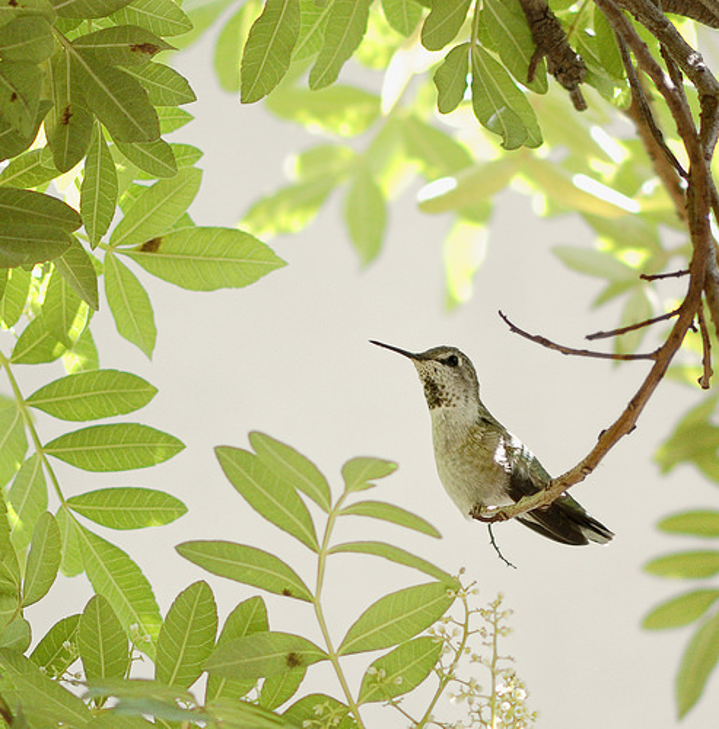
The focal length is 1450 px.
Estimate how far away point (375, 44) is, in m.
0.599
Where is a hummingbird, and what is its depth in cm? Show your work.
Location: (487, 451)
Endpoints: (374, 340), (575, 544)
Size in pixels = √((575 − 374)² + (544 − 340)²) = 286 px
True size ≈ 9.9 cm
Depth = focal length × true size ÷ size in pixels = 1450 × 9.9 ÷ 286 = 50.2 cm
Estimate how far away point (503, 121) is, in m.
0.393
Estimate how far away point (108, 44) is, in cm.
35.1
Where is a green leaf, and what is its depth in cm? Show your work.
Location: (207, 258)
Endpoints: (127, 254), (283, 261)
Size in pixels = √((283 − 127)² + (261 − 254)²) = 156 px
True size ≈ 4.5 cm
Depth = focal length × true size ÷ size in pixels = 1450 × 4.5 ÷ 156 = 41.8 cm
